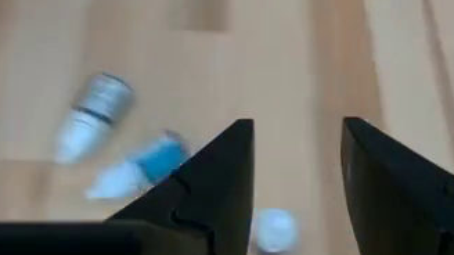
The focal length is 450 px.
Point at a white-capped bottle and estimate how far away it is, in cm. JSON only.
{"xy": [274, 227], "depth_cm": 18.3}
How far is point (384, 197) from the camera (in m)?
0.078
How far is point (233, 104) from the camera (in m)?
0.249
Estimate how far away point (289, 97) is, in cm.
25.3
